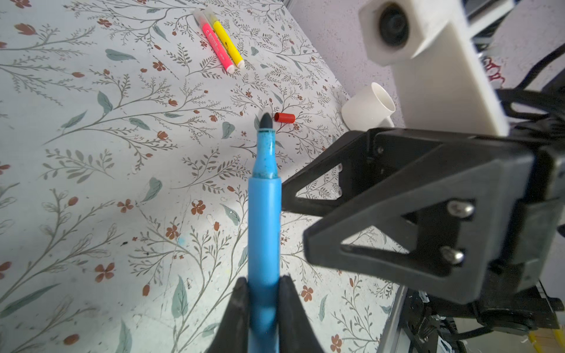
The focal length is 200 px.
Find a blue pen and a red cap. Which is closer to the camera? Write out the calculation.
Blue pen: at (263, 232), depth ~ 8.4 cm
Red cap: at (285, 118), depth ~ 36.1 cm
Compare the depths: 8.4 < 36.1
Answer: blue pen
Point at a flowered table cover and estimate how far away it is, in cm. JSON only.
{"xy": [128, 119], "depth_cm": 22.9}
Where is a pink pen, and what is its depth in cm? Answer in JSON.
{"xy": [199, 15], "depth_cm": 36.3}
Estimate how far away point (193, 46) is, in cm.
33.4
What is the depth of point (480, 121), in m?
0.098
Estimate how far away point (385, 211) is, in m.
0.083
